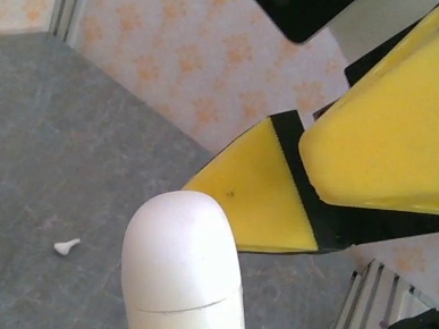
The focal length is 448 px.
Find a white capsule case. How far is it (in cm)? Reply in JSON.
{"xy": [178, 291], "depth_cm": 7.2}
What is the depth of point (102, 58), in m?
0.874
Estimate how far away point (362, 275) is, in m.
0.730
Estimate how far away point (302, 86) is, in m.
0.708
